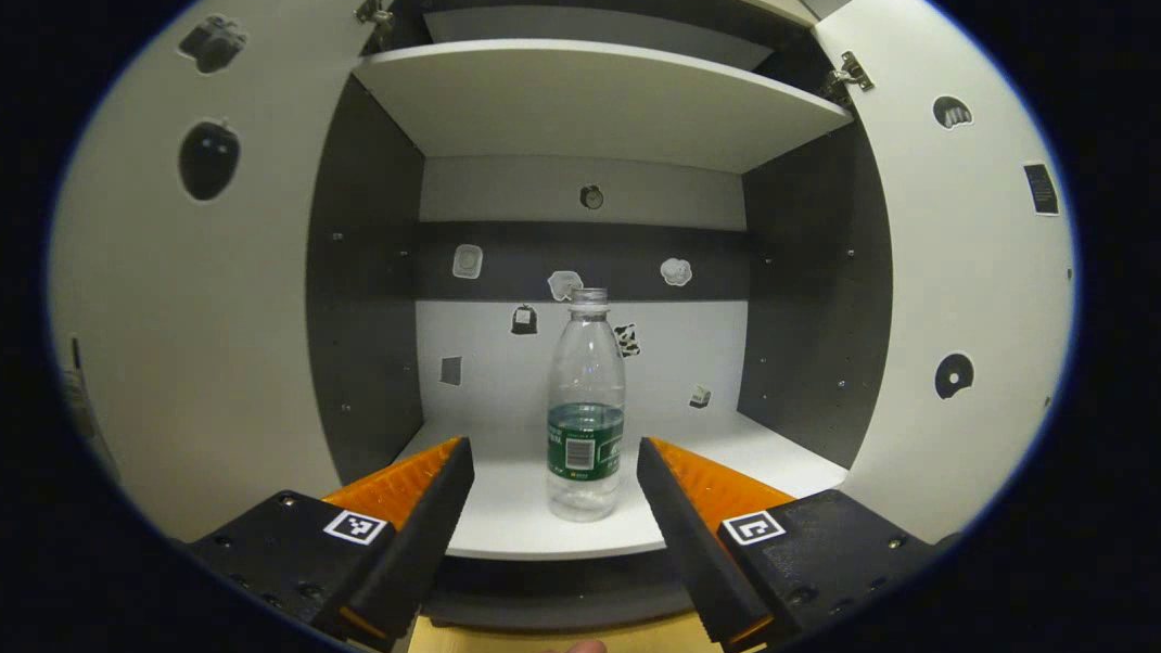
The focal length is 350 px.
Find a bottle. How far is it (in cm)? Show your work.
Location: (585, 371)
Edges: (547, 402), (624, 406)
Apparent span = √((624 − 547)² + (406 − 402)²) = 77 px
Physical span ≈ 5.7 cm
Depth = focal length × physical span ÷ apparent span = 350 × 5.7 ÷ 77 = 25.9 cm
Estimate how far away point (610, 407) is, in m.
0.239
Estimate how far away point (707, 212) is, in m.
0.468
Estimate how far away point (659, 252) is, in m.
0.458
